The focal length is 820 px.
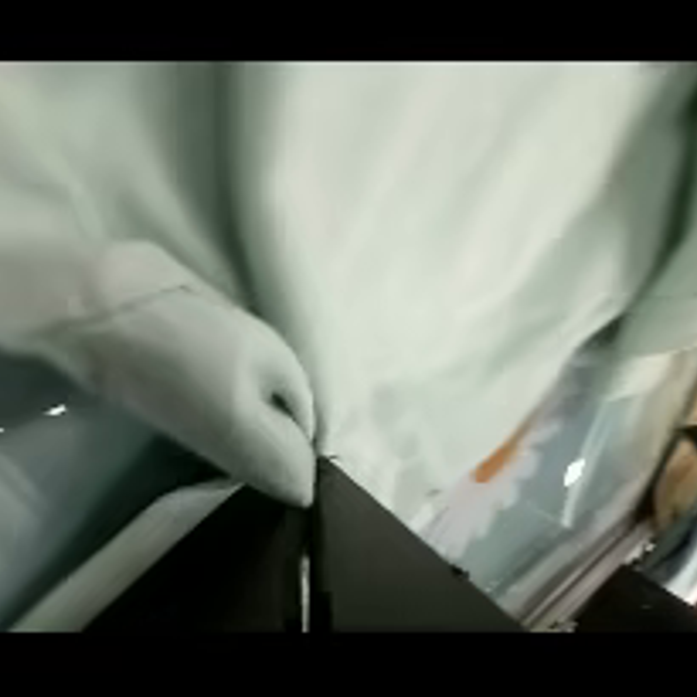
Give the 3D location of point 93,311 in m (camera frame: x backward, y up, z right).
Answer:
(-0.125, 0.006, -0.040)

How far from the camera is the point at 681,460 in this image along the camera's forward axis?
1.994ft

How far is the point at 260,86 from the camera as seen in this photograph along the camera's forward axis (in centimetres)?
13.6

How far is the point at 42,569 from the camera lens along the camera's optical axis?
0.522 feet

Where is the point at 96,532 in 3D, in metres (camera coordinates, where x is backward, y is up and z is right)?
(-0.165, -0.038, -0.051)

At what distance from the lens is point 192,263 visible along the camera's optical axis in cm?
14.8

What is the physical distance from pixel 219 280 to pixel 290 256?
0.050 feet

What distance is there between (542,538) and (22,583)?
1.099 feet

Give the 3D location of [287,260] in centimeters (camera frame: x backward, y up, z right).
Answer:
(-16.1, 1.7, -1.2)

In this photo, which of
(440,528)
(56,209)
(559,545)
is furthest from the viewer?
(559,545)

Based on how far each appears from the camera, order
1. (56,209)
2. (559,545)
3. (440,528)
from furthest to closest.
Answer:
1. (559,545)
2. (440,528)
3. (56,209)

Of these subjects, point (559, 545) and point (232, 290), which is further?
point (559, 545)

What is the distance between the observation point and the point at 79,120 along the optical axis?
0.391 ft

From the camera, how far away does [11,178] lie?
116 millimetres

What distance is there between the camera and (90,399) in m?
0.14

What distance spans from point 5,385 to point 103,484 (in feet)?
0.12

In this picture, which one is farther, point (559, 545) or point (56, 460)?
point (559, 545)

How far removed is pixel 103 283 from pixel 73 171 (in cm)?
1.7

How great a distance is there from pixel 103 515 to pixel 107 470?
12 millimetres

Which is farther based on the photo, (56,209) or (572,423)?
(572,423)

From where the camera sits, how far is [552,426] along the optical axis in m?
0.36

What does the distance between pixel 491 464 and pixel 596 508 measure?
206 millimetres

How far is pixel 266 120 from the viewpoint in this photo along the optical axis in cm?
14.1
